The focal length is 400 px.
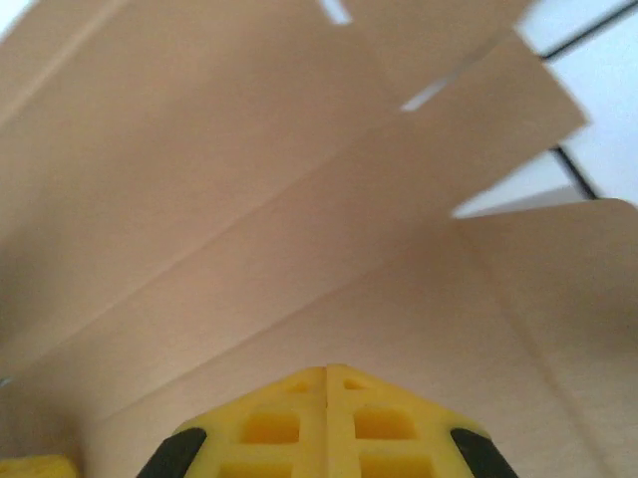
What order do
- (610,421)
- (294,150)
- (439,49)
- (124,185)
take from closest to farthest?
(610,421)
(439,49)
(294,150)
(124,185)

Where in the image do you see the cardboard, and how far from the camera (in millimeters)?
(250, 189), 187 millimeters

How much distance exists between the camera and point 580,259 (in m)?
0.13

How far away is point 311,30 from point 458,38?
0.223 ft

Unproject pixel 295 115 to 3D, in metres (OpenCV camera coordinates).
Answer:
(-0.011, -0.059, 0.182)

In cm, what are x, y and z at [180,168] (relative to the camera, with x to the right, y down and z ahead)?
(-7.2, -3.9, 20.6)

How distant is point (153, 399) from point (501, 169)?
0.19 m

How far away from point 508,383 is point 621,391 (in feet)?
0.10

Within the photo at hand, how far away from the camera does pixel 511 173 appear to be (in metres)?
0.14

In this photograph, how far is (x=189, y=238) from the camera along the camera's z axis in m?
0.20

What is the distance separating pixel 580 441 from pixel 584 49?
0.13 m

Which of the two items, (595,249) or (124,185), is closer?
(595,249)

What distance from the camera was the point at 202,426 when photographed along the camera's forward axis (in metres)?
0.07

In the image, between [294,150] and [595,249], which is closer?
[595,249]

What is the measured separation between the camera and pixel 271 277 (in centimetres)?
17.6

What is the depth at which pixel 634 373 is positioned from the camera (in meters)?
0.12

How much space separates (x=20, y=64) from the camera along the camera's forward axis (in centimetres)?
27.6

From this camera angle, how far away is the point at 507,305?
0.14 metres
